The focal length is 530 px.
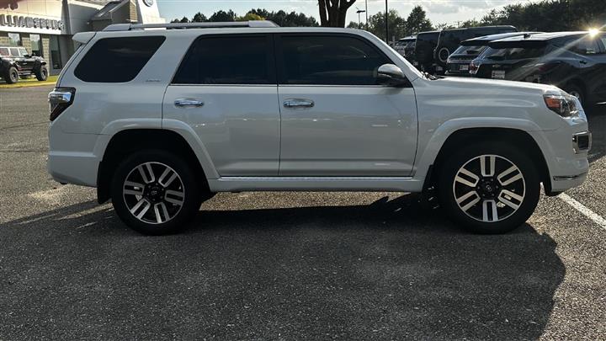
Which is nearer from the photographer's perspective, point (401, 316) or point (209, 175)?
point (401, 316)

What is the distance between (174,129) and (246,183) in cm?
77

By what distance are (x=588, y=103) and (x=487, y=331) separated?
28.9ft

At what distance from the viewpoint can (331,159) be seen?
461 centimetres

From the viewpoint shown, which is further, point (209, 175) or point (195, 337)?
point (209, 175)

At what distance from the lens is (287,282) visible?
3770 mm

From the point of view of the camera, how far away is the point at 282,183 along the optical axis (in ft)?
15.5

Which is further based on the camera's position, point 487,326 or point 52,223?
point 52,223

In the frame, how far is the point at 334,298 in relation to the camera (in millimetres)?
3512

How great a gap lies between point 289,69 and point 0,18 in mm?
34941

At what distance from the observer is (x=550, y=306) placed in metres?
3.33

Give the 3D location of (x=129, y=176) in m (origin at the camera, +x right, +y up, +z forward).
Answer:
(-1.54, -0.05, 4.74)

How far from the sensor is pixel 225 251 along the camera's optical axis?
442 centimetres

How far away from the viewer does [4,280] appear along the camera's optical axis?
12.8ft

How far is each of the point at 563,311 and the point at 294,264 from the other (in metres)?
1.86

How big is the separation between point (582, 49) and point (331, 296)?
901 cm

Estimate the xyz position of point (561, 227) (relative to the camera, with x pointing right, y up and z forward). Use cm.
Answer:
(232, -51, 479)

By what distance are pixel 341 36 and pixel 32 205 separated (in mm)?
3870

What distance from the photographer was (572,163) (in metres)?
4.50

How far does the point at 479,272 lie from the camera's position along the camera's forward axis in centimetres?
387

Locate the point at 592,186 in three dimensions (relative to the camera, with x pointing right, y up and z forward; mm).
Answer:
(3304, -183, 6098)

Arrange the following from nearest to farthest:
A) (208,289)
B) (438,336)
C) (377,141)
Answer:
(438,336)
(208,289)
(377,141)

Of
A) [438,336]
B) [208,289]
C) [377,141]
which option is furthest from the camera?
[377,141]
